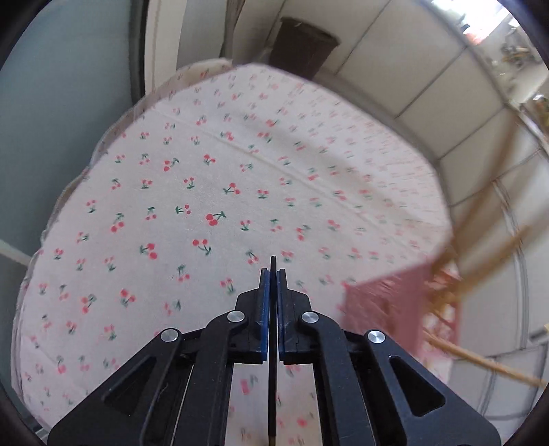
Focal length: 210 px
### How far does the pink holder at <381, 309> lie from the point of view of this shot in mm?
149

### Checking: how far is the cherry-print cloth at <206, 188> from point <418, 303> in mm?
207

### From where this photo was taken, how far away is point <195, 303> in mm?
155

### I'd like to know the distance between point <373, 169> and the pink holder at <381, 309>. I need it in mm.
223

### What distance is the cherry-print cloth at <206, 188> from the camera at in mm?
197

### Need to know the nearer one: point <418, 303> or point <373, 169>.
point <418, 303>

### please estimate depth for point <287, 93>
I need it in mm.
307

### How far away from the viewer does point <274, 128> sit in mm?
258

